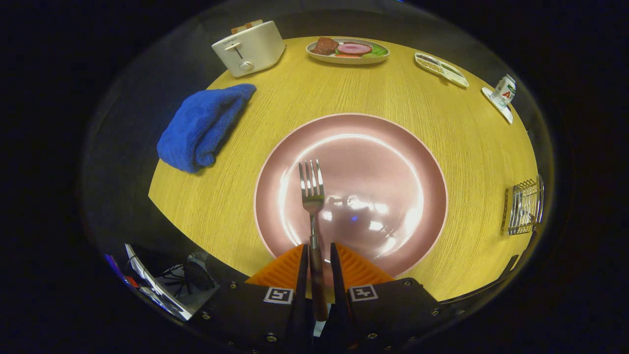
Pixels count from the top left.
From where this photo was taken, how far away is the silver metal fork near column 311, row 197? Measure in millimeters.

160 millimeters

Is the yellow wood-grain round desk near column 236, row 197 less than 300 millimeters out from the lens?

yes

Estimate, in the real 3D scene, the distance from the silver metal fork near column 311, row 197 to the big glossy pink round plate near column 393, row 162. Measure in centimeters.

9.6 centimeters

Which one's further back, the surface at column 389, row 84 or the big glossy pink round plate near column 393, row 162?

the surface at column 389, row 84

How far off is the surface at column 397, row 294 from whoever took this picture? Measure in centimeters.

5.4 centimeters

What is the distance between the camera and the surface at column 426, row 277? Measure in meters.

0.120 meters

